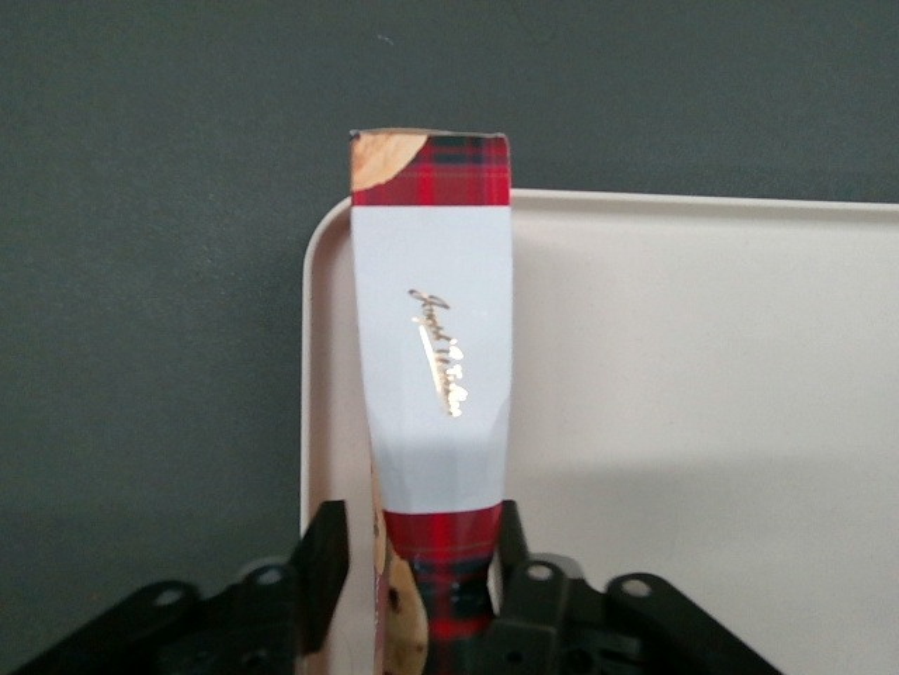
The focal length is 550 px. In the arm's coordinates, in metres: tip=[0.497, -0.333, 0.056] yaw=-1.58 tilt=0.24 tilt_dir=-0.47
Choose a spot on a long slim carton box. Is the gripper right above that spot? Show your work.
Long slim carton box: at (431, 381)
Where the gripper would land: (413, 519)
Error right in the image ≈ 0.003 m
Error up in the image ≈ 0.042 m
Image right, in the arm's axes = (cos(yaw), sin(yaw)) = (cos(-1.58), sin(-1.58)) = (-0.009, -1.000)
Image up, in the arm's axes = (-sin(yaw), cos(yaw)) = (1.000, -0.009)
Move = error right · image right + error up · image up = 0.003 · (-0.009, -1.000) + 0.042 · (1.000, -0.009) = (0.042, -0.003) m
Target = tip + move = (0.497, -0.333) + (0.042, -0.003) = (0.539, -0.336) m
Distance to move = √(0.042² + (-0.003)²) = 0.042 m
Lined up (within 0.02 m)? 0.042 ≥ 0.02, so no
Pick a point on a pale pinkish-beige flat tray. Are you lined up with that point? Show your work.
Pale pinkish-beige flat tray: at (674, 408)
Where the gripper would land: (413, 519)
Error right in the image ≈ 0.107 m
Error up in the image ≈ 0.028 m
Image right, in the arm's axes = (cos(yaw), sin(yaw)) = (cos(-1.58), sin(-1.58)) = (-0.009, -1.000)
Image up, in the arm's axes = (-sin(yaw), cos(yaw)) = (1.000, -0.009)
Move = error right · image right + error up · image up = 0.107 · (-0.009, -1.000) + 0.028 · (1.000, -0.009) = (0.027, -0.107) m
Target = tip + move = (0.497, -0.333) + (0.027, -0.107) = (0.524, -0.440) m
Distance to move = √(0.027² + (-0.107)²) = 0.110 m
Lined up (within 0.02 m)? 0.110 ≥ 0.02, so no
